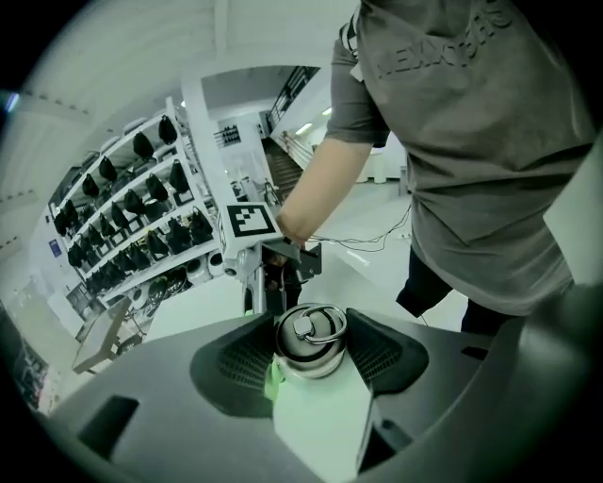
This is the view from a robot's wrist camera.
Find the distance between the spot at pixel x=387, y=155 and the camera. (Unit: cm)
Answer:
I'd say 282.9cm.
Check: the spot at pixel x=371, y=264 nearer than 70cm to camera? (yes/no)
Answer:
No.
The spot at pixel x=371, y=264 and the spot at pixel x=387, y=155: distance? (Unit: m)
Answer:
Somewhere around 2.978m.
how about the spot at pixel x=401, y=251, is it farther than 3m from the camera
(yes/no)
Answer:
No.
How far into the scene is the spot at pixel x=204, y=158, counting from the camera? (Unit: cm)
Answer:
Its depth is about 125.0cm.
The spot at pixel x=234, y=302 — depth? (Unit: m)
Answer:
0.306m, roughly.
